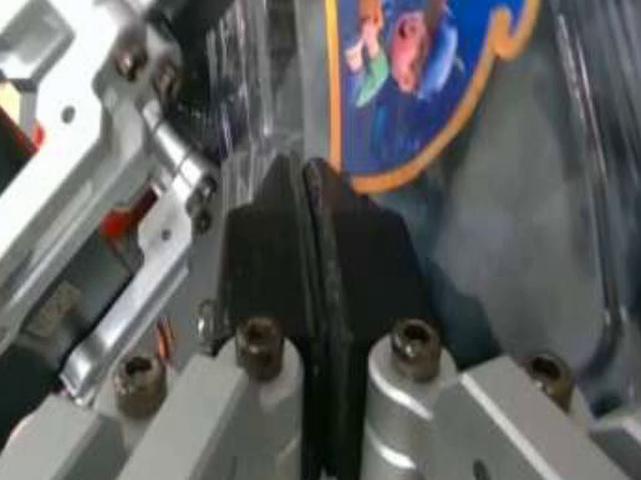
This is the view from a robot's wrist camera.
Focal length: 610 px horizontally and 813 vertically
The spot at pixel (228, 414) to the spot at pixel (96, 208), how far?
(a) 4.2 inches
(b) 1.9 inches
b

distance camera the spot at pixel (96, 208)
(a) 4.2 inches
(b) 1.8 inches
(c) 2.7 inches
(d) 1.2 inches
a

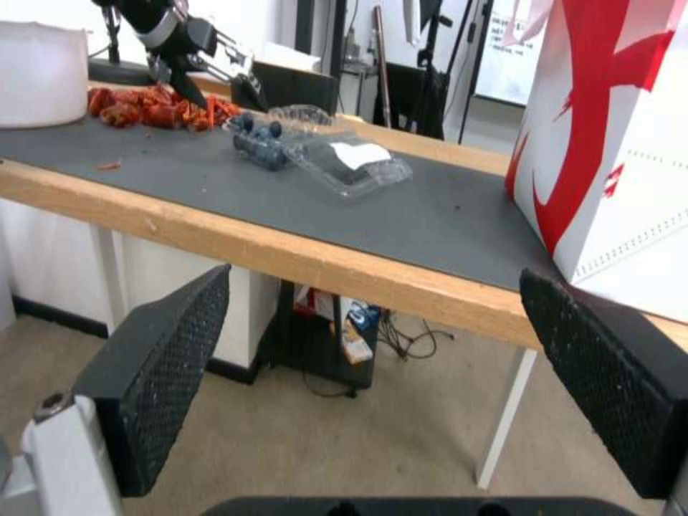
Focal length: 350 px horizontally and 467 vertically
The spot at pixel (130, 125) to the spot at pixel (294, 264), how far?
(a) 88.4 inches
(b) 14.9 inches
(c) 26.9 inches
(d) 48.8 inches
b

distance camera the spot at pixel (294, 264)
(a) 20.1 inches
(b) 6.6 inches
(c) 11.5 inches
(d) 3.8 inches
c

